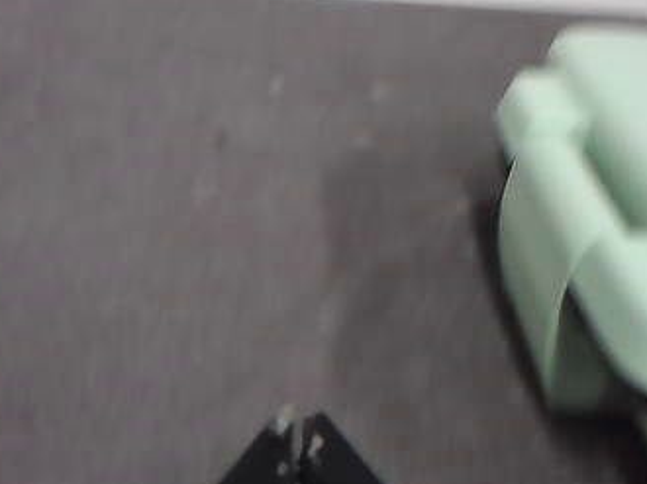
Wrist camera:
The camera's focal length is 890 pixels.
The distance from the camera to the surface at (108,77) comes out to 510 millimetres.
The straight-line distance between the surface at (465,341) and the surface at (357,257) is 64 millimetres.
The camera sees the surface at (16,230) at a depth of 370 millimetres.
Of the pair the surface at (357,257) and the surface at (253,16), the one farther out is the surface at (253,16).
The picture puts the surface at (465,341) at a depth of 336 millimetres.
